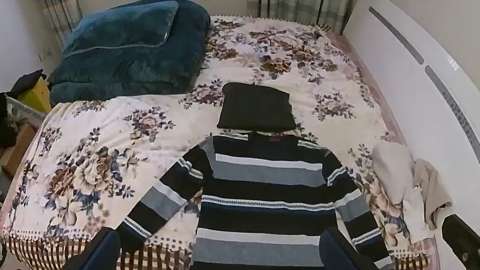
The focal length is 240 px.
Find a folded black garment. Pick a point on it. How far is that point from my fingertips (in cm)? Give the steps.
Where the fingertips would meet: pixel (215, 220), depth ≈ 13.1 cm
Folded black garment: pixel (256, 109), depth ≈ 89.1 cm
Ahead = object depth - fingertip depth = 89.1 - 13.1 = 76.0 cm
Right of the fingertips ≈ 15.2 cm
Down from the fingertips ≈ -21.7 cm
Distance = sqrt(ahead^2 + right^2 + down^2) = sqrt(76.0^2 + 15.2^2 + (-21.7)^2) = 80.5 cm
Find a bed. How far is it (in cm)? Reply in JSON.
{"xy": [121, 143], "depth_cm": 85.6}
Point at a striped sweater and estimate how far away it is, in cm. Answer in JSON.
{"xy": [264, 218], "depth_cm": 67.2}
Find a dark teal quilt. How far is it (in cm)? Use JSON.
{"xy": [129, 56], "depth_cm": 98.3}
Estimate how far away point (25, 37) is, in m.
1.354
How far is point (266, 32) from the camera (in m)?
1.270
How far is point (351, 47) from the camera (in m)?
1.290
